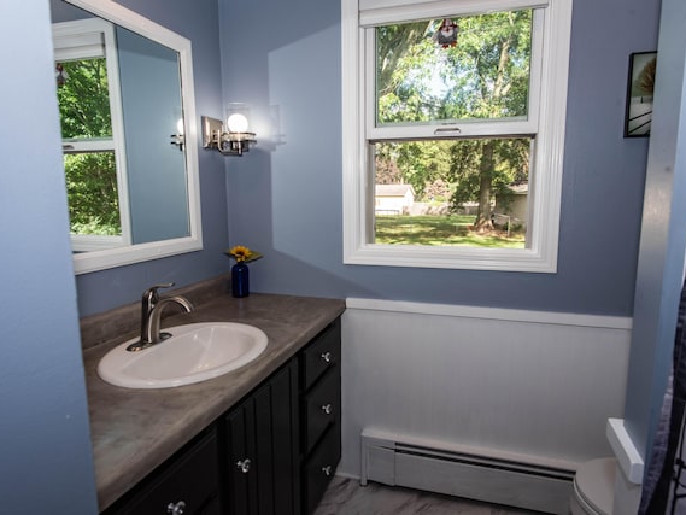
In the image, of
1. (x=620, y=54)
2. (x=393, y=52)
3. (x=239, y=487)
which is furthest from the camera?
(x=393, y=52)

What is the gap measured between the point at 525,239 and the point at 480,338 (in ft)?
1.62

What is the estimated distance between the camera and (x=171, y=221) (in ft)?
5.80

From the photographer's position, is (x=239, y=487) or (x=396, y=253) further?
(x=396, y=253)

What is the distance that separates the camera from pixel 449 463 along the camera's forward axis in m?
1.92

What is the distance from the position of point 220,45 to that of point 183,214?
0.87 meters

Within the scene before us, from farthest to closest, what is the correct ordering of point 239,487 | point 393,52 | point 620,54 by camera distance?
point 393,52 → point 620,54 → point 239,487

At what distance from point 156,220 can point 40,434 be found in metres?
1.27

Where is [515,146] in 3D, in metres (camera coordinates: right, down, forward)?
(0.76, -0.49, 1.81)

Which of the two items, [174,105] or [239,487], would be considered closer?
[239,487]

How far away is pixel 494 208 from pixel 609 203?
17.9 inches

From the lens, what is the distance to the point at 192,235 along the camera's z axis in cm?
187

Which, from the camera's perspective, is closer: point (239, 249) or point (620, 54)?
point (620, 54)

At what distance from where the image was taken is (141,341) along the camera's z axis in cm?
137

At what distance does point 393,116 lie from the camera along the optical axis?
6.33 ft

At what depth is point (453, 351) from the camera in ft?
6.26

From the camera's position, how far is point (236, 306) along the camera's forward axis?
1883mm

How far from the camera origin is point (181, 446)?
93 centimetres

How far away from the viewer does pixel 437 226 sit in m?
1.98

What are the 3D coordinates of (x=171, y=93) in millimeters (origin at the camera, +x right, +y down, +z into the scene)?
(-705, -678, 1733)

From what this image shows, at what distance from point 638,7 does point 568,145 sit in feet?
1.75

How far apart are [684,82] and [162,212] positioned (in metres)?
1.68

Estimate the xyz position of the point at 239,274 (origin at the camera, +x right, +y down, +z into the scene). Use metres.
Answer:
(-0.50, 0.08, 2.03)
